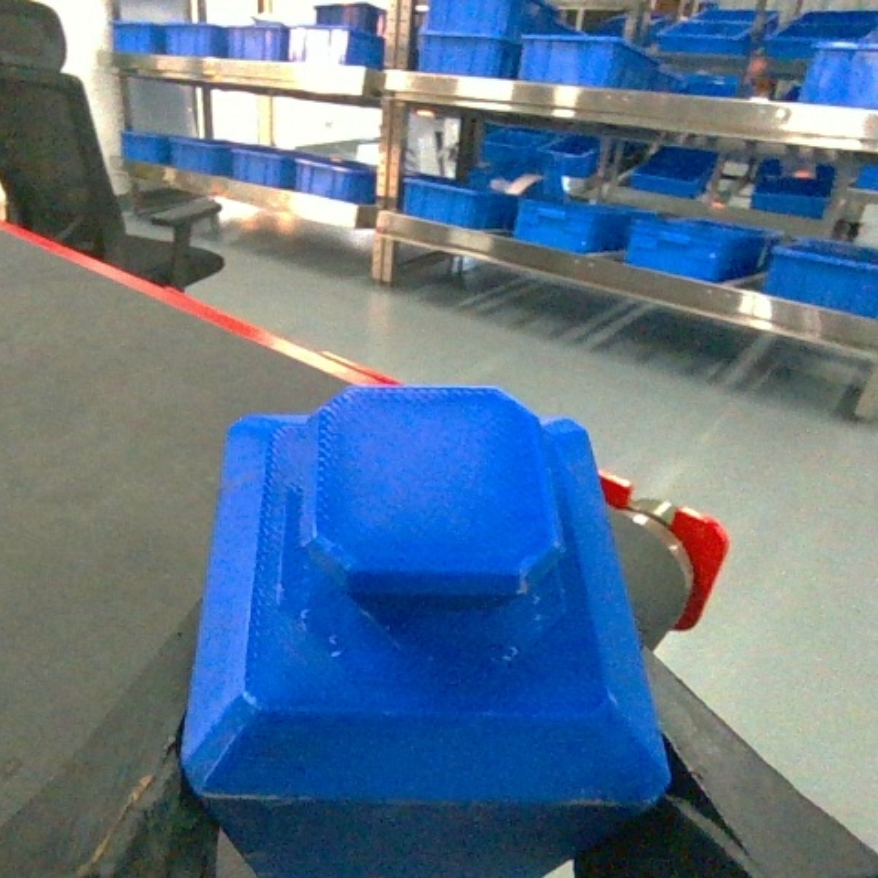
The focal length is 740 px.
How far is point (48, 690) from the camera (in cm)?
35.9
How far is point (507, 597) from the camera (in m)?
0.062
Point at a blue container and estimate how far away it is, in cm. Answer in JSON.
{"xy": [419, 694], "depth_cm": 6.2}
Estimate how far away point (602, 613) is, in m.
0.069
